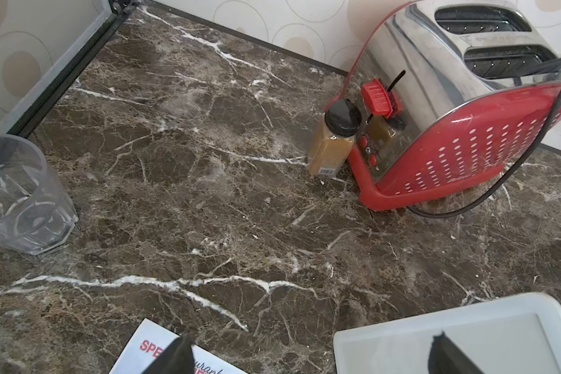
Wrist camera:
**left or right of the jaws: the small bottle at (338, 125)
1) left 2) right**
2

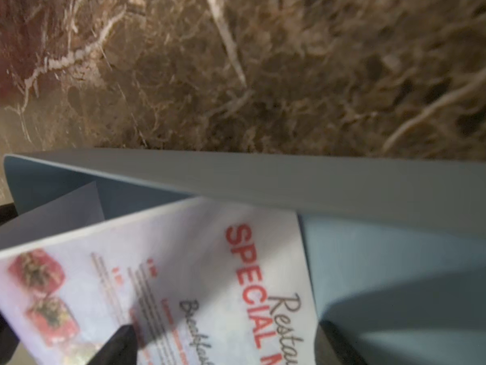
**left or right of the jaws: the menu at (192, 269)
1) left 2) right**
1

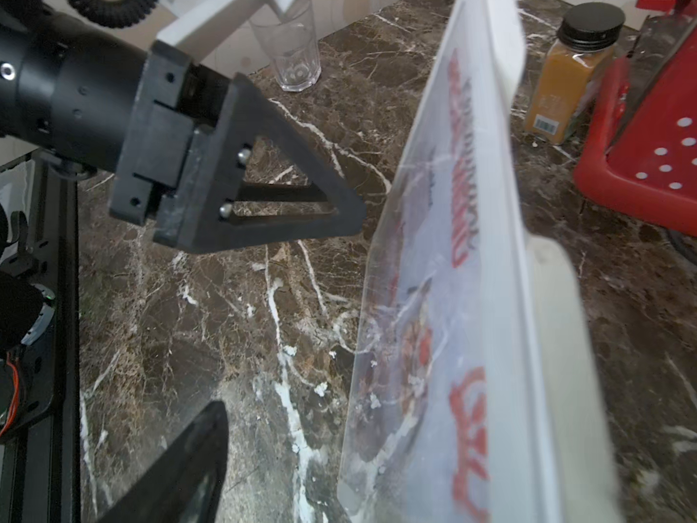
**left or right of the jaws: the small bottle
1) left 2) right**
2

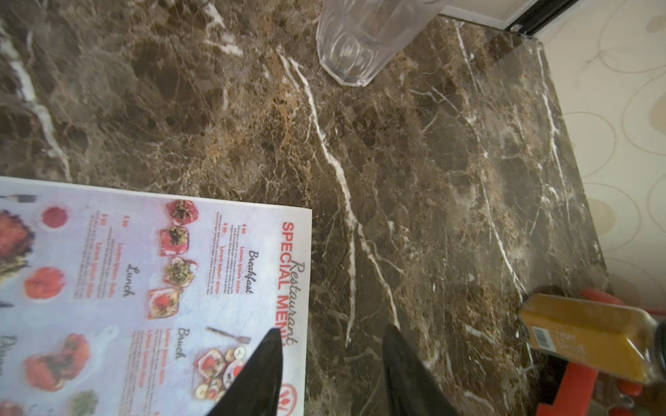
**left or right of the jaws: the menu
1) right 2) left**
2

